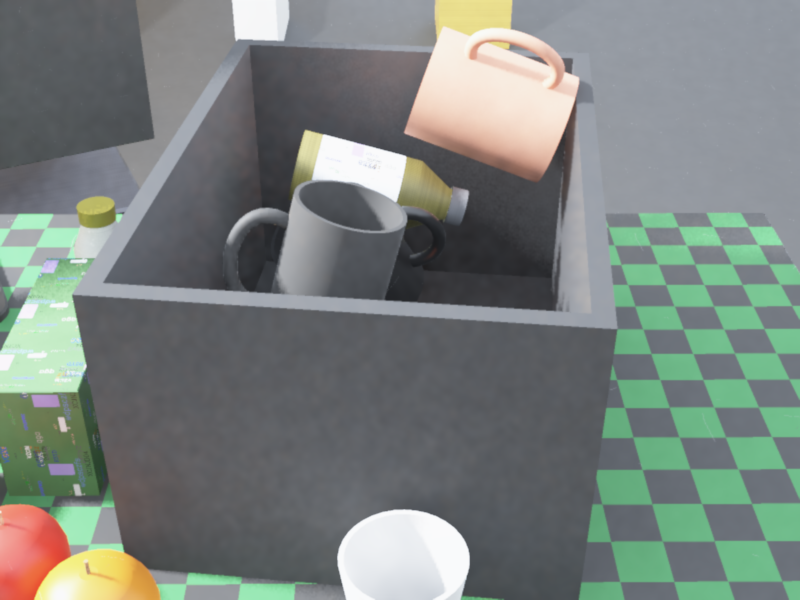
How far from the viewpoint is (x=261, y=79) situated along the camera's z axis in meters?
0.932

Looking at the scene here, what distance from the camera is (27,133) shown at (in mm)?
956

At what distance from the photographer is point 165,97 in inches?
142.53

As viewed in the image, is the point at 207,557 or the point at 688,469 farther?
the point at 688,469

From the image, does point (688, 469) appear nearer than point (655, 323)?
Yes

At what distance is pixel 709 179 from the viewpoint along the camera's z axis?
10.300ft

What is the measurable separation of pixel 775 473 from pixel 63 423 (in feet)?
1.690

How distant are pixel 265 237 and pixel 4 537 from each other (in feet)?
1.423

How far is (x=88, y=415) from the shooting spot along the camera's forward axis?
29.42 inches

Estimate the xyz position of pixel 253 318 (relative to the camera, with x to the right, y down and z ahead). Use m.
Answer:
(-0.081, 0.010, 0.593)

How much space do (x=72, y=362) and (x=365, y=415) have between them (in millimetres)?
243

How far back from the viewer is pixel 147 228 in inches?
26.75

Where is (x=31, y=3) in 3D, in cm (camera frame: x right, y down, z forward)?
(-30.9, -24.9, 90.2)

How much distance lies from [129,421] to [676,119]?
3.100 m

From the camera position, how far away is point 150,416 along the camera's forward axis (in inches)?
25.29

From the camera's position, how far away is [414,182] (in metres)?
0.845

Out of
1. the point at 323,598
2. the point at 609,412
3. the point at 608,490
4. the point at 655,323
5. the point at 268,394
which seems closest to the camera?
the point at 268,394
